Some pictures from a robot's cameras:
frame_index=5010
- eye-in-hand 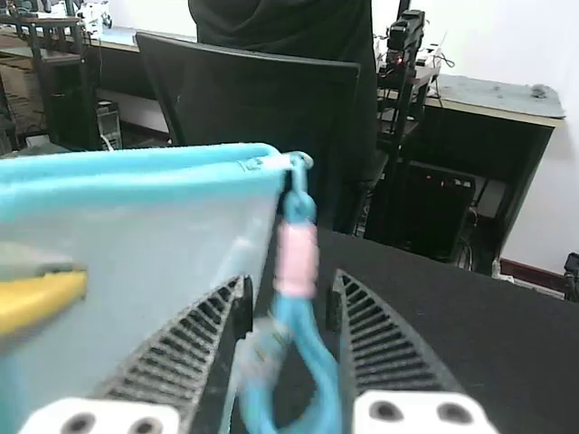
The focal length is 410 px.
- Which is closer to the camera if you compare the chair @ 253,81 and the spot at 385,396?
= spot at 385,396
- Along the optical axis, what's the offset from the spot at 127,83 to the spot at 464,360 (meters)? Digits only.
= -2.067
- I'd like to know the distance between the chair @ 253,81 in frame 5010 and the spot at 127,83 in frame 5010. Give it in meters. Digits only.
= 1.936
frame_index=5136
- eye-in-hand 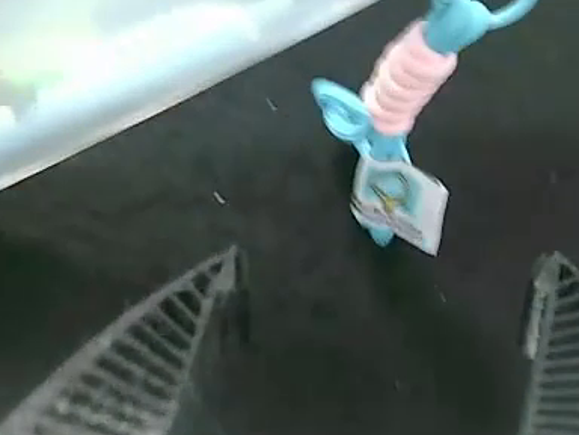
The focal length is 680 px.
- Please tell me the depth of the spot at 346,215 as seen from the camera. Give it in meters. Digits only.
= 0.241
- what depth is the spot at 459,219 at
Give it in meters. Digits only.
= 0.240
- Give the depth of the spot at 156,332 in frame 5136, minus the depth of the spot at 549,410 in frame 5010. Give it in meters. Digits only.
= -0.196
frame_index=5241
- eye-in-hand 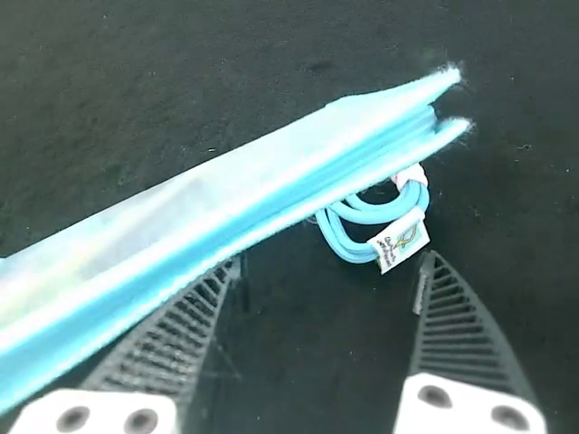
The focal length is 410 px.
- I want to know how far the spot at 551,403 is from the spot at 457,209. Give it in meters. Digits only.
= 0.098
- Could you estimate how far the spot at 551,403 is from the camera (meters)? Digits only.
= 0.174
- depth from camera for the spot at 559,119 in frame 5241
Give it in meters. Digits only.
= 0.238
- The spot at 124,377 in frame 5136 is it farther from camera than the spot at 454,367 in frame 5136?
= no
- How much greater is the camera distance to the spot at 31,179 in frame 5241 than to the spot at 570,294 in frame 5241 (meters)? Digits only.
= 0.072
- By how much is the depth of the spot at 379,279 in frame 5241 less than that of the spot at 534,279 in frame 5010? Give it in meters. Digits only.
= 1.404
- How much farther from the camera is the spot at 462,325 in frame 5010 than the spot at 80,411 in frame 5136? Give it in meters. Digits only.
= 0.282
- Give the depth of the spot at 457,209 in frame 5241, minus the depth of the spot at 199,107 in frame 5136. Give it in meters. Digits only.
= -0.042
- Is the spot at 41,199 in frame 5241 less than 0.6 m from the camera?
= yes
